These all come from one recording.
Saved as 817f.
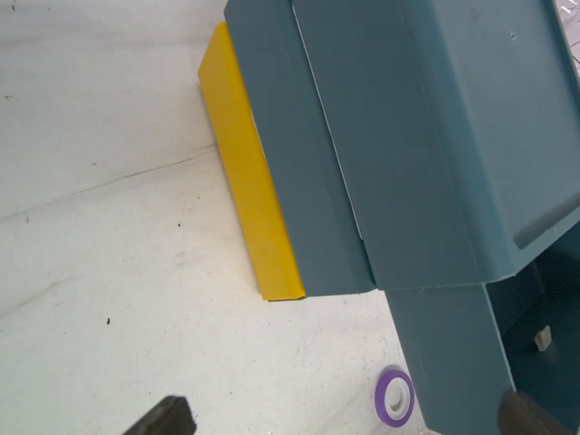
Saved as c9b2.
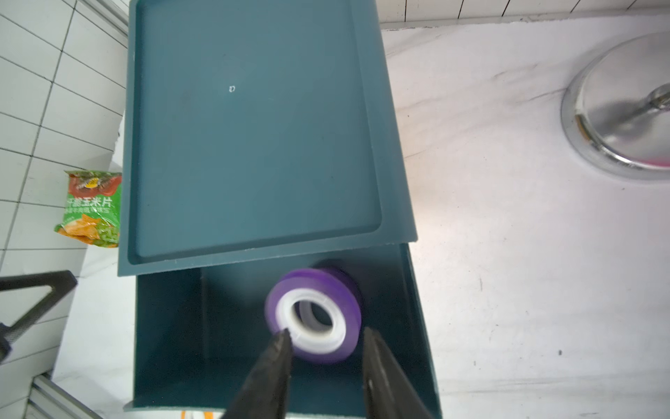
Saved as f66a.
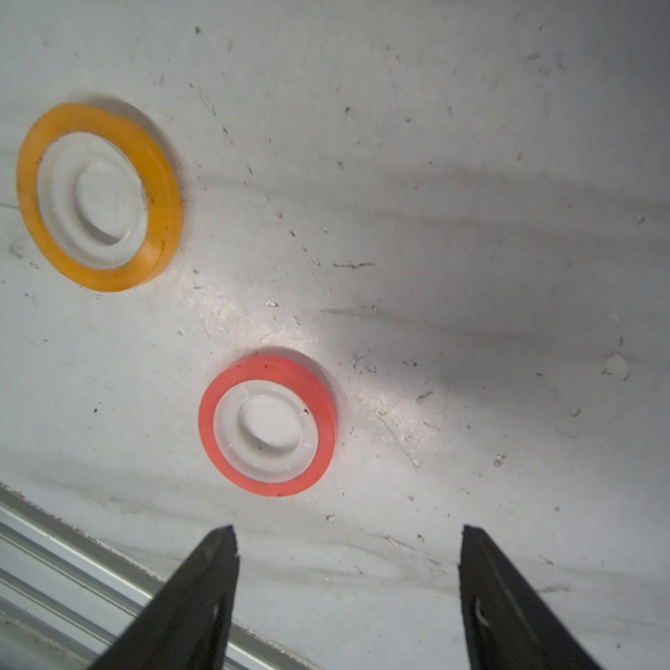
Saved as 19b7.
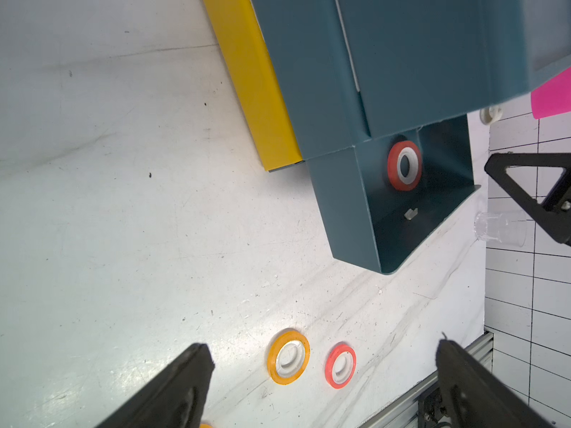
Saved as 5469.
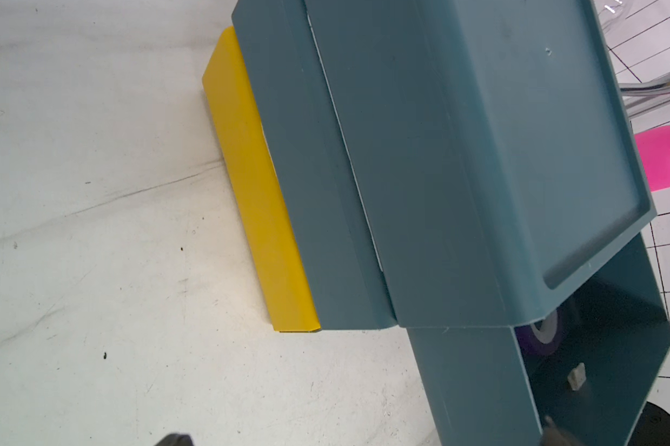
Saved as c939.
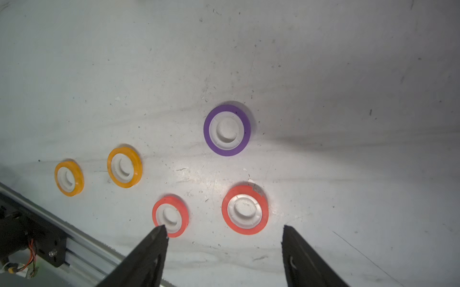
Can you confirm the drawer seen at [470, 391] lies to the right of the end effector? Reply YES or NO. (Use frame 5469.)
YES

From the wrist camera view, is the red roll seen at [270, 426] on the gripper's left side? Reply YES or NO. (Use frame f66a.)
YES

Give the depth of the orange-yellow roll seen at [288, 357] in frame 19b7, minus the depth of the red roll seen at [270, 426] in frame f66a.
15.0cm

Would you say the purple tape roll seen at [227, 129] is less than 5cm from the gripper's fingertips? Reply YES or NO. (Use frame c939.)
NO

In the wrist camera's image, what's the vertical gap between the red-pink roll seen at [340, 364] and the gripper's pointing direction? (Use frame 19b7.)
down by 25.6cm

